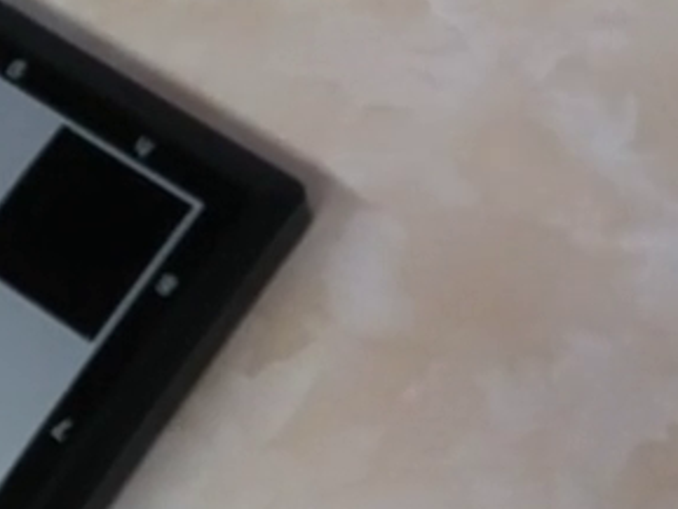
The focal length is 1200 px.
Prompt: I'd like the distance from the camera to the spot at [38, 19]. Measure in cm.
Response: About 25.7 cm.

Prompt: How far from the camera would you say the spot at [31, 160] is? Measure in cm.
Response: About 22.7 cm.

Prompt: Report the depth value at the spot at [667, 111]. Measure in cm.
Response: About 24.6 cm.

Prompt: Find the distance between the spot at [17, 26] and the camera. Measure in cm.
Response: About 23.8 cm.

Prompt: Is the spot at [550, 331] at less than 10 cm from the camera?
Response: No.

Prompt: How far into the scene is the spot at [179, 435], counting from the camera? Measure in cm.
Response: About 22.4 cm.

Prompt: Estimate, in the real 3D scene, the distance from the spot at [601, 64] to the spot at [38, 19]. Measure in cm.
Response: About 12.2 cm.

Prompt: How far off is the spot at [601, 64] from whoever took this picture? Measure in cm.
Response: About 25.0 cm.

